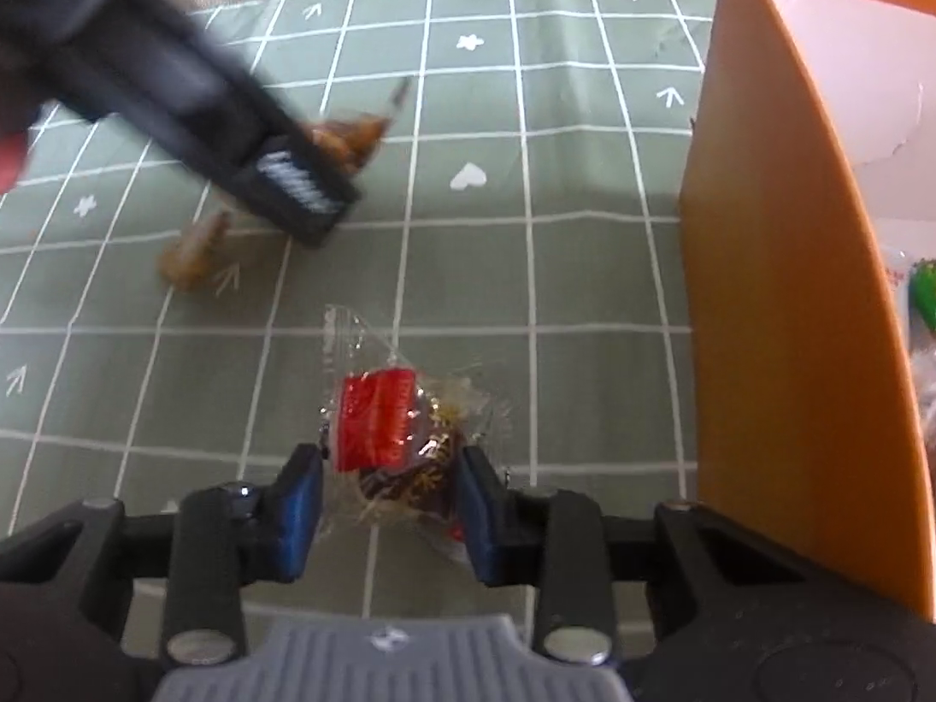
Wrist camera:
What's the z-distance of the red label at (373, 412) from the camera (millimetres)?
140 millimetres
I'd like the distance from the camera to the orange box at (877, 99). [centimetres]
16.7 centimetres
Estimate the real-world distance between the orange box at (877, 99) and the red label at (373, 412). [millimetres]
200 millimetres
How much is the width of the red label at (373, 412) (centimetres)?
1.6 centimetres
